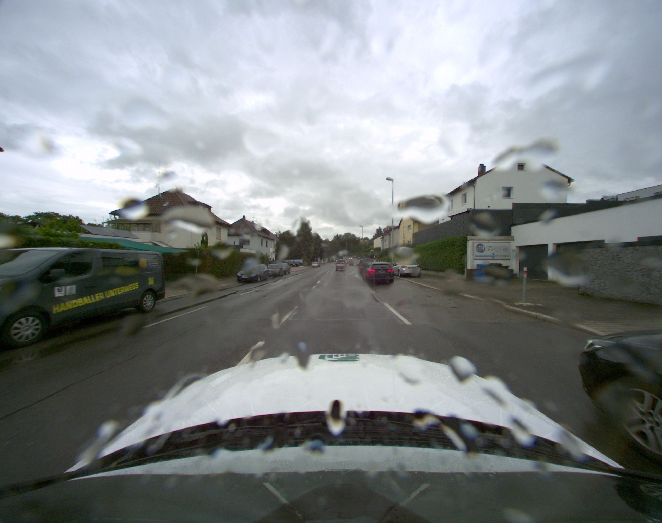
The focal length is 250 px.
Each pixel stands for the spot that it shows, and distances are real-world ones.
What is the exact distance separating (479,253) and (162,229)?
30440mm

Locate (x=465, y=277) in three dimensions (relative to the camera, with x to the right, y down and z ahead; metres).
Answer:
(9.11, 1.19, 17.37)

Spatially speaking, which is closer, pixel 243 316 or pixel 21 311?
pixel 21 311

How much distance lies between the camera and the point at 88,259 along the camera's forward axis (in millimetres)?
5859

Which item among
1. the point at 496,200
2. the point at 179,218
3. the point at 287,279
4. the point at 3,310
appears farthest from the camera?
the point at 179,218

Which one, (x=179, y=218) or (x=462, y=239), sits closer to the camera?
(x=462, y=239)

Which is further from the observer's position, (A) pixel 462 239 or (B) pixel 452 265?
(B) pixel 452 265

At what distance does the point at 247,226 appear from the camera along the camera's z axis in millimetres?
50310

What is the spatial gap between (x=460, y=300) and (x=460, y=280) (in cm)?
822

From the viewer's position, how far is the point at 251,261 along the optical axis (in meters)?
28.5

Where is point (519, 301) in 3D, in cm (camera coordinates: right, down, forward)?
(585, 130, 787)

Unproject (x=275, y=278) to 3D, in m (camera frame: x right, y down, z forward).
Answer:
(-5.83, 1.79, 24.08)

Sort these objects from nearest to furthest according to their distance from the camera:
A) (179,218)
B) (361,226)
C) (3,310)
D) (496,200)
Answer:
(3,310) < (496,200) < (179,218) < (361,226)

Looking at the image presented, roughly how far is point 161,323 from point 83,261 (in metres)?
2.25

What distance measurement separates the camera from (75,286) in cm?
558

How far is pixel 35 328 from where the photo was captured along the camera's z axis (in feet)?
15.8

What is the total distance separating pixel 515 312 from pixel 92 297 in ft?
36.1

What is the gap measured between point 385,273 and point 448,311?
330 inches

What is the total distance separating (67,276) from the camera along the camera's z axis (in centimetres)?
534

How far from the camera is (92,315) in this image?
5997 mm

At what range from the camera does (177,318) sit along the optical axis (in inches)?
275

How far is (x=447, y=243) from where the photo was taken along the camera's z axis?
761 inches

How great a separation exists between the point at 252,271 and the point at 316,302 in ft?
40.5
